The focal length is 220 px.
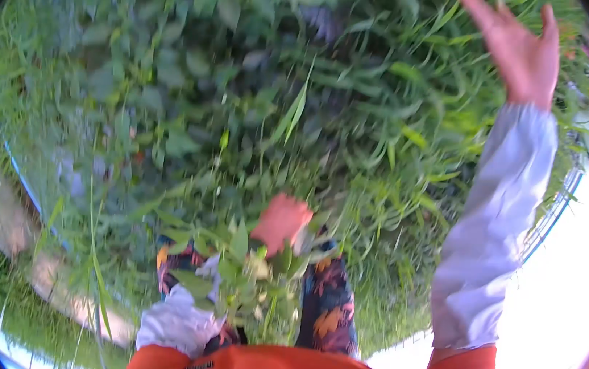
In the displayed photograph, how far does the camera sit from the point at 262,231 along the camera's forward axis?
1.241 ft

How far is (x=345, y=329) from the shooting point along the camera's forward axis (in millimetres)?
465

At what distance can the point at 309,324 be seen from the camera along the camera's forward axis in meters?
0.489

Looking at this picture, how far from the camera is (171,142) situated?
0.320 m

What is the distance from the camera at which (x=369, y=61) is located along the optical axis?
0.425m

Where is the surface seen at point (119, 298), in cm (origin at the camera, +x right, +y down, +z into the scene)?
(-89.4, 59.0, 76.0)

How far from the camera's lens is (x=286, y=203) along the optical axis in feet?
1.375

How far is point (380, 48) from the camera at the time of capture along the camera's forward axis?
1.626ft

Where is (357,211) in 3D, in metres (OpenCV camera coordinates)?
(0.183, 0.077, 0.624)

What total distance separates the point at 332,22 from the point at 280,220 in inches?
21.53

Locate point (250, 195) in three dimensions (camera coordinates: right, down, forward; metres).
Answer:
(-0.103, 0.026, 0.516)

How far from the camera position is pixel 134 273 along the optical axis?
1.846ft

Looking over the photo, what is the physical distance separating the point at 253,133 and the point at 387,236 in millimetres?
865

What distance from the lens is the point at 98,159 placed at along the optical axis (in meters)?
0.327
